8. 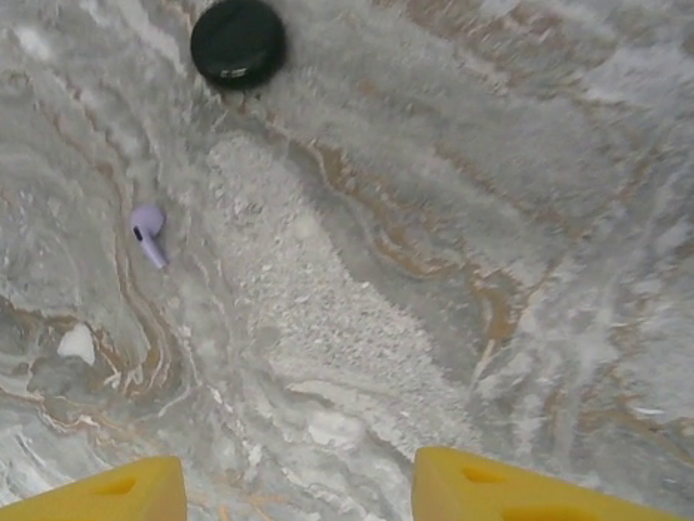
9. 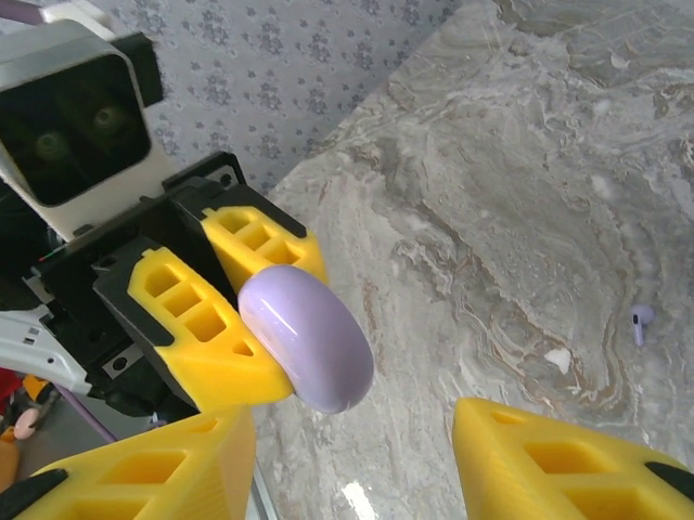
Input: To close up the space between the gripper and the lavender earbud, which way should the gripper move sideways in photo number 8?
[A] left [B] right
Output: [A] left
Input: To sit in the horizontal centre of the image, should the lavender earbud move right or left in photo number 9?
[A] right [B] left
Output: [B] left
